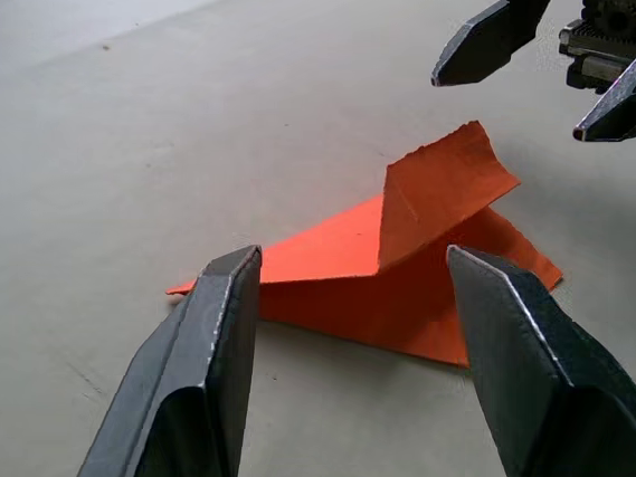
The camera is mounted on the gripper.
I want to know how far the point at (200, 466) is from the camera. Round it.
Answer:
7 centimeters from the camera.
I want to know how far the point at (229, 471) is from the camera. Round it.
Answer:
7 centimeters from the camera.
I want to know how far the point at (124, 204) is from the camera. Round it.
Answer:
16 centimeters from the camera.
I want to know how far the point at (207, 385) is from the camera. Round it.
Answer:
6 centimeters from the camera.
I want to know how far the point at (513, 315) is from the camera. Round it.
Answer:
7 centimeters from the camera.
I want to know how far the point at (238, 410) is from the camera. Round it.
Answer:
7 centimeters from the camera.
